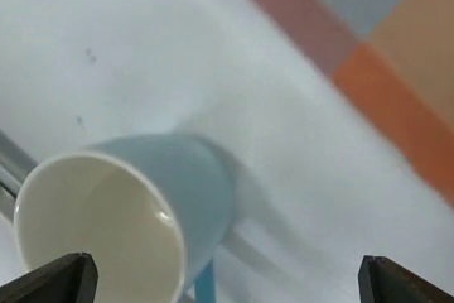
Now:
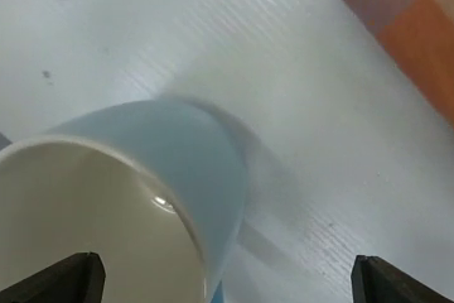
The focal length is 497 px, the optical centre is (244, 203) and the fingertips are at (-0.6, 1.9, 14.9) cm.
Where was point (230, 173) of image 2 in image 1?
[216, 189]
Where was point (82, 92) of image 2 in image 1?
[107, 134]
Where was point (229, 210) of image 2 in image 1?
[213, 215]
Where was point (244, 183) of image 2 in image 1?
[230, 199]
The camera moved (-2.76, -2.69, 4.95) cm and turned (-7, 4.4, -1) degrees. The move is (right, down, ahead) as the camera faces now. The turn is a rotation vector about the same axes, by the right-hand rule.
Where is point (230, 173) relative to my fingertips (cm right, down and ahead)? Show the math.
In image 1: (216, 189)
Lens distortion: small
With the camera's turn undone = (216, 189) rotated by (7, -4.4, 1) degrees = (178, 127)
Parallax in x = 178 - 230 = -52 px
Pixels from centre = 178 - 244 = -66 px
Depth = (focal length × move right - pixels from centre × move ahead) / parallax = (497 × (-2.76) - (-66) × 4.95) / (-52) = (-1371.72 - (-326.7)) / (-52) = -1045.02 / (-52) = 20.1 cm
Right of the camera = (x - centre x) × depth / focal length = (230 - 244) × 20.1 / 497 = -0.6 cm
Down from the camera = (y - centre y) × depth / focal length = (173 - 203) × 20.1 / 497 = -1.2 cm
Offset = (right, down, depth) - fingertips = (-0.6, -1.2, 20.1) - (-0.6, 1.9, 14.9) = (0.0, -3.1, 5.2) cm
Between the fingers? no
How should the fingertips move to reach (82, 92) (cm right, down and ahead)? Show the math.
In image 1: (107, 134)
Lens distortion: small
With the camera's turn undone = (107, 134) rotated by (7, -4.4, 1) degrees = (63, 65)
Parallax in y = 65 - 92 = -27 px
Pixels from centre = 65 - 203 = -138 px
Depth = (focal length × move down - pixels from centre × move ahead) / parallax = (497 × (-2.69) - (-138) × 4.95) / (-27) = (-1336.93 - (-683.1)) / (-27) = -653.83 / (-27) = 24.2 cm
Right of the camera = (x - centre x) × depth / focal length = (82 - 244) × 24.2 / 497 = -7.9 cm
Down from the camera = (y - centre y) × depth / focal length = (92 - 203) × 24.2 / 497 = -5.4 cm
Offset = (right, down, depth) - fingertips = (-7.9, -5.4, 24.2) - (-0.6, 1.9, 14.9) = (-7.3, -7.3, 9.3) cm
Between the fingers? no
